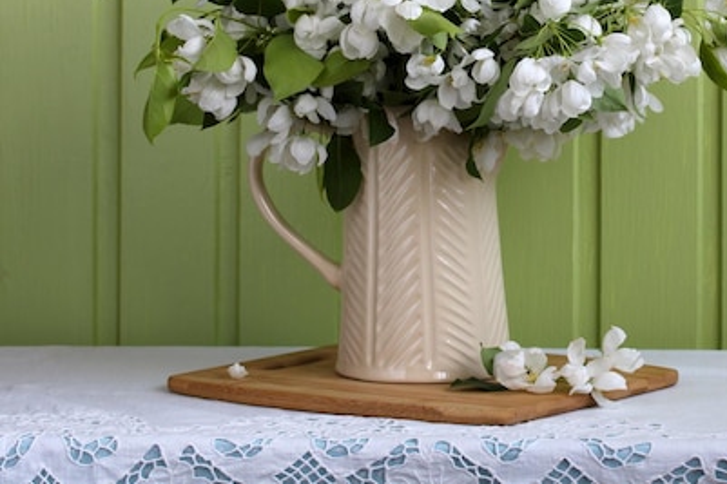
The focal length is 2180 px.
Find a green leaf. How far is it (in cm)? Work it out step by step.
Position in the image: (160, 100)
Opposite edges: (151, 142), (169, 64)
Apparent span = sqrt((169 - 151)^2 + (142 - 64)^2) = 80 px
True span: about 5.5 cm
Distance = focal length * true span / apparent span = 2180 * 5.5 / 80 = 149.9 cm
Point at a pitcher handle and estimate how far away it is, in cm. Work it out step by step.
Position in the image: (285, 227)
Opposite edges: (249, 160), (336, 289)
Apparent span = sqrt((336 - 249)^2 + (289 - 160)^2) = 156 px
True span: about 11.6 cm
Distance = focal length * true span / apparent span = 2180 * 11.6 / 156 = 162.1 cm
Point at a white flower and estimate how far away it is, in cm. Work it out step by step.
Position in the image: (600, 367)
Opposite edges: (568, 383), (637, 350)
Apparent span = sqrt((637 - 568)^2 + (383 - 350)^2) = 76 px
True span: about 5.3 cm
Distance = focal length * true span / apparent span = 2180 * 5.3 / 76 = 152.0 cm
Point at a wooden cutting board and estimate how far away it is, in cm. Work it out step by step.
Position in the image: (381, 397)
Opposite edges: (167, 383), (675, 383)
Apparent span = 675 - 167 = 508 px
True span: about 35.4 cm
Distance = focal length * true span / apparent span = 2180 * 35.4 / 508 = 151.9 cm
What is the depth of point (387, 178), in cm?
158.4
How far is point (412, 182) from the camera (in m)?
1.58
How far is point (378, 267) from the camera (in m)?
1.58
